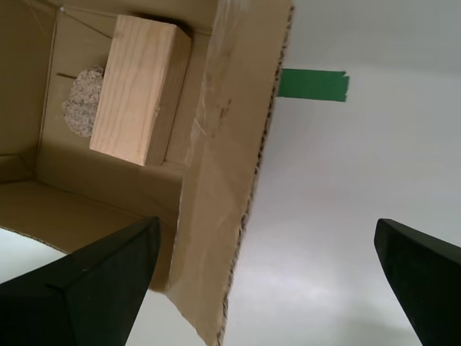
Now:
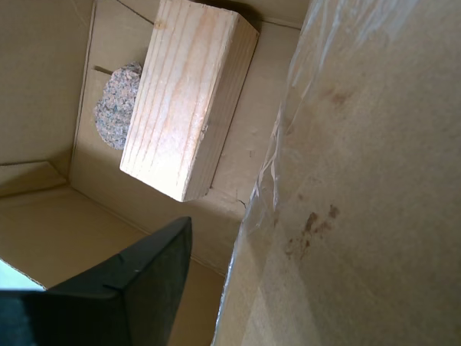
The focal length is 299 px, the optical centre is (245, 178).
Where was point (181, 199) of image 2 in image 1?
[143, 164]
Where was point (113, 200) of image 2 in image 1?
[80, 185]
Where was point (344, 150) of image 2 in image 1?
[232, 73]
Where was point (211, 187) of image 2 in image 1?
[165, 160]
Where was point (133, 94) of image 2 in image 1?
[97, 90]
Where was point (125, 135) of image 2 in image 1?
[90, 124]
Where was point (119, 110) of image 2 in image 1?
[85, 103]
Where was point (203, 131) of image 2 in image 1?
[156, 110]
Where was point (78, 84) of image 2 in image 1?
[42, 88]
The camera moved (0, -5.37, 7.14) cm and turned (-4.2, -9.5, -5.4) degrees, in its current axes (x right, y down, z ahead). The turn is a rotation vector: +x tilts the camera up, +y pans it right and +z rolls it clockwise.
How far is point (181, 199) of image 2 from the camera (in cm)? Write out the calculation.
Same point in image 1: (143, 164)
Lens distortion: small
Corrected for the turn = (143, 164) rotated by (4.2, 9.5, 5.4) degrees = (198, 136)
Disparity in y = 136 - 199 = -63 px
Pixels from centre = 136 - 178 = -42 px
Depth = (focal length × move down - pixels from centre × move ahead) / disparity = (299 × (-5.37) - (-42) × 7.14) / (-63) = (-1605.63 - (-299.88)) / (-63) = -1305.75 / (-63) = 20.7 cm
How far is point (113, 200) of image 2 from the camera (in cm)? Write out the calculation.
Same point in image 1: (80, 185)
Lens distortion: small
Corrected for the turn = (80, 185) rotated by (4.2, 9.5, 5.4) degrees = (140, 151)
Disparity in y = 151 - 200 = -49 px
Pixels from centre = 151 - 178 = -27 px
Depth = (focal length × move down - pixels from centre × move ahead) / disparity = (299 × (-5.37) - (-27) × 7.14) / (-49) = (-1605.63 - (-192.78)) / (-49) = -1412.85 / (-49) = 28.8 cm
